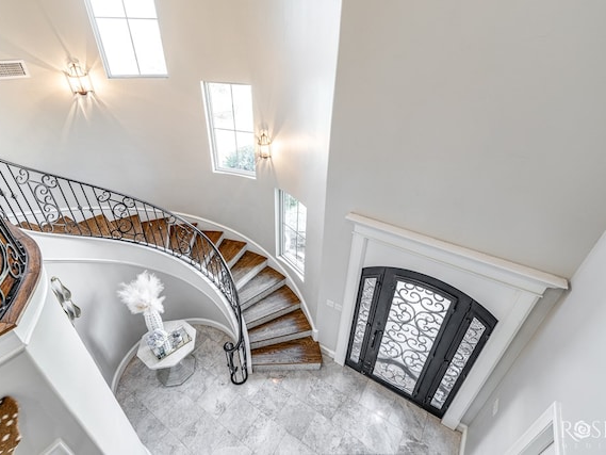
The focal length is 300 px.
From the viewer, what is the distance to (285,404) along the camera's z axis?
4.32m

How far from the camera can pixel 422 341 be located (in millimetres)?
3755

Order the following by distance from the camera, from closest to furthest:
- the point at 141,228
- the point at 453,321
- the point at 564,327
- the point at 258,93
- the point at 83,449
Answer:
the point at 83,449, the point at 564,327, the point at 453,321, the point at 258,93, the point at 141,228

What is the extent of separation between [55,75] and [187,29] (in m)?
2.25

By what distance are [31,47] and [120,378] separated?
17.4 feet

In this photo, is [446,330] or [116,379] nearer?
[446,330]

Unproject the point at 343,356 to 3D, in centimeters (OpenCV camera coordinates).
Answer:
(63, 203, 470)

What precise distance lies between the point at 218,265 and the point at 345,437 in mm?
3160

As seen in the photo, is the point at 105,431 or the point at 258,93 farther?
the point at 258,93

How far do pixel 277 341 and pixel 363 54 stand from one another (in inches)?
167

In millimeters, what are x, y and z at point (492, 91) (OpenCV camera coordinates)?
(1372, -991, 2218)

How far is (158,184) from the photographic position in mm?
5667

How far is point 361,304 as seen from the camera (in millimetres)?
4030

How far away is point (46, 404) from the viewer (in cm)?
169

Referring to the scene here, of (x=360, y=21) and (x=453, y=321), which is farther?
(x=453, y=321)

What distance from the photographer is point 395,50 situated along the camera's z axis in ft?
7.95

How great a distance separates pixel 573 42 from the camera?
1912mm

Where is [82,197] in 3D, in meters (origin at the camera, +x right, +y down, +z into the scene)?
(-4.12, -0.56, 5.36)

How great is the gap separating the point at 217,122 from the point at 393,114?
3.42 meters

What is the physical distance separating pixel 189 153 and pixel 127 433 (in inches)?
166

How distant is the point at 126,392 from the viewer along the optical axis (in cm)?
462

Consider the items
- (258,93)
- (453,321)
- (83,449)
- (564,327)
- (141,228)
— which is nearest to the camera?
(83,449)

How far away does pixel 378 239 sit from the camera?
332 centimetres
